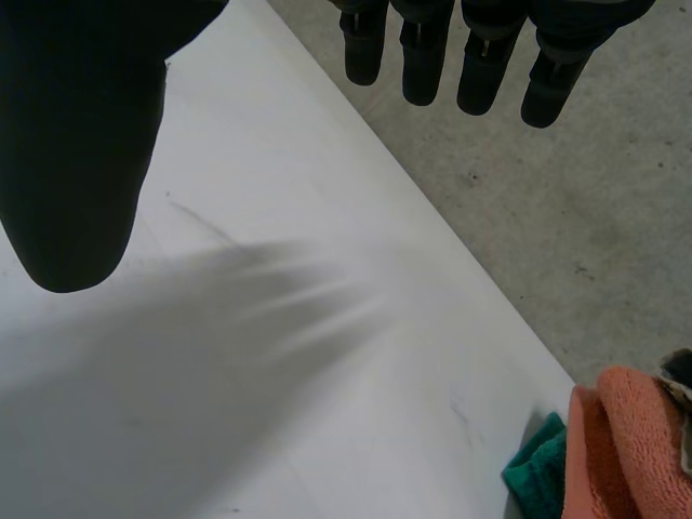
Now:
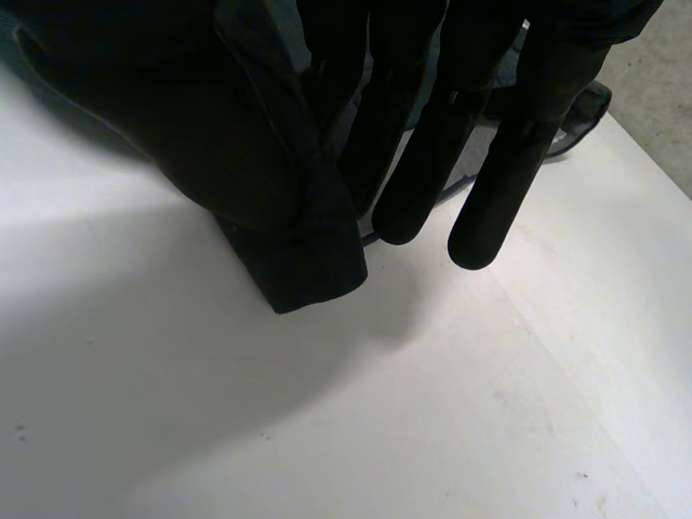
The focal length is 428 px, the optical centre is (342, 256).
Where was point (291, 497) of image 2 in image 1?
out of view
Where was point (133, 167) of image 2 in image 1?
out of view
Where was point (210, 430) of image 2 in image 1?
out of view
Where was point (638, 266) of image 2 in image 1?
[393, 304]
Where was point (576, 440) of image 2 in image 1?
[241, 472]
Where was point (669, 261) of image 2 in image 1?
[431, 302]
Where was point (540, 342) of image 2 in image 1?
[231, 368]
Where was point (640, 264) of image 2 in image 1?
[396, 302]
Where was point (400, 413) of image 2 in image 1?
out of view
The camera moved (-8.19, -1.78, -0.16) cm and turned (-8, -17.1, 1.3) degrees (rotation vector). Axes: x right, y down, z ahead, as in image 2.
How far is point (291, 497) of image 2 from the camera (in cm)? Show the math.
In image 1: out of view, so can't triangulate
Depth by eye ≈ 10.5 cm
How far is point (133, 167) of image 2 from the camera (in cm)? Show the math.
In image 1: out of view, so can't triangulate
Depth by eye ≈ 13.5 cm
